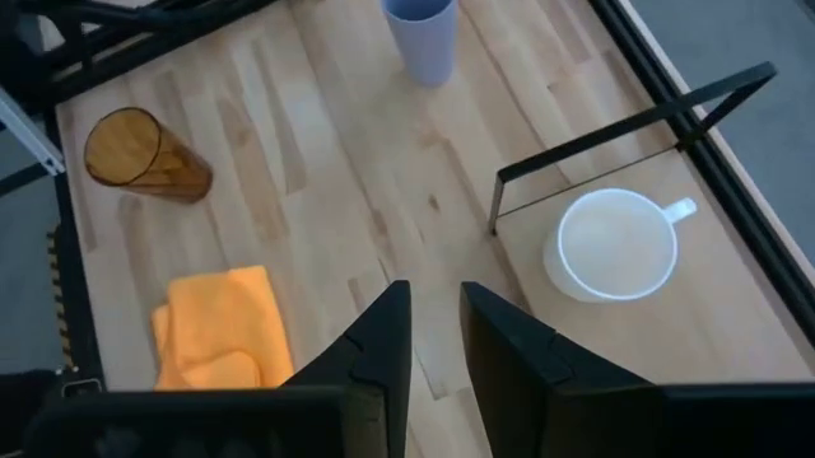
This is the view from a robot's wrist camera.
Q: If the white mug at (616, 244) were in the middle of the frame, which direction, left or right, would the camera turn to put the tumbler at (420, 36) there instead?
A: left
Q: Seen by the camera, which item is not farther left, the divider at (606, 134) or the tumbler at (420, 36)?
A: the divider
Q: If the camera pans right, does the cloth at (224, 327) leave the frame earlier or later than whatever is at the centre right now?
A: earlier
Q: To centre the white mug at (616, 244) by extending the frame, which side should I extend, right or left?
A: right
